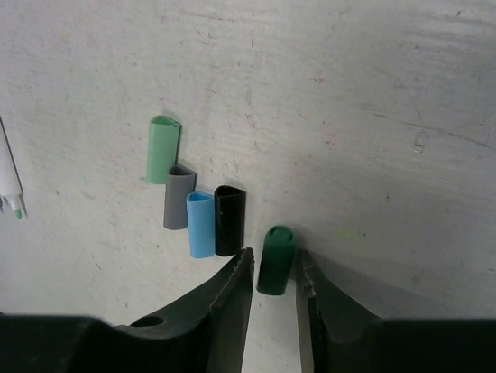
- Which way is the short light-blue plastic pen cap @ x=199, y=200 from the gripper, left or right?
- Left, I think.
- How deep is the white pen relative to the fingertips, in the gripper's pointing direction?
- Around 3.8in to go.
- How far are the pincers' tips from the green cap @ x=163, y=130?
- 2.9in from the fingertips.
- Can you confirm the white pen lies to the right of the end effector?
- no
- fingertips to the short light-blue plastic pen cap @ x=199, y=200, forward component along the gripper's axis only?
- Approx. 1.0in.
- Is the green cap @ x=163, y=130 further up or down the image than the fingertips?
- The green cap @ x=163, y=130 is further up in the image.
